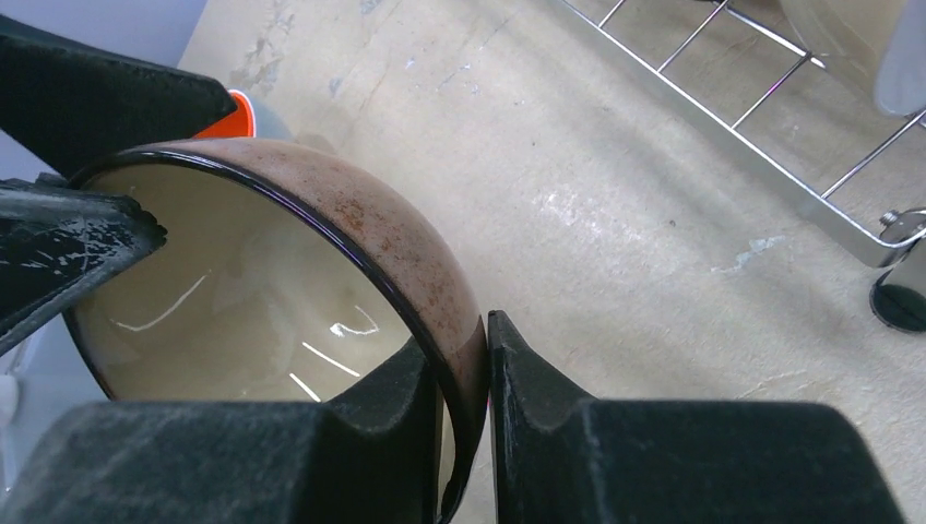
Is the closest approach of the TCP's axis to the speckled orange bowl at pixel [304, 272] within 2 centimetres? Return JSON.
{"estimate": false}
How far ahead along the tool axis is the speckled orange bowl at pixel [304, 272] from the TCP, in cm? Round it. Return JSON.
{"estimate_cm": 2}
